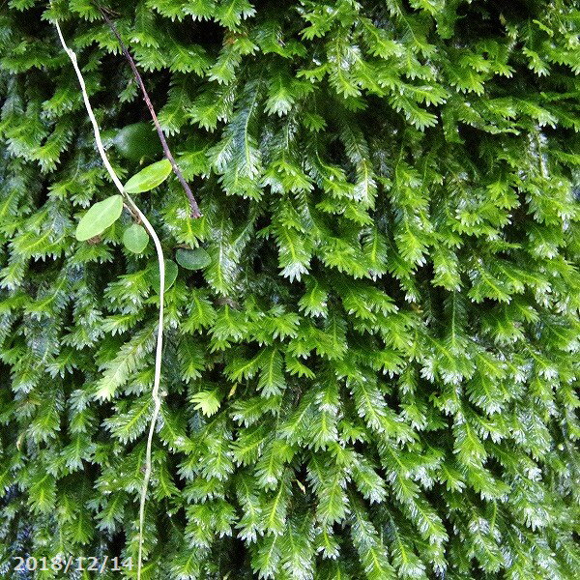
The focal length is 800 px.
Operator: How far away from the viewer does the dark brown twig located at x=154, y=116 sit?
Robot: 16.7 cm
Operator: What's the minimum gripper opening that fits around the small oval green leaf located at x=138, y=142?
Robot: 0.8 cm
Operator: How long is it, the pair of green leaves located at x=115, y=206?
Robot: 2.4 cm
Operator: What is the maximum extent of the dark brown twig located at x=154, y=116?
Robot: 4.9 cm
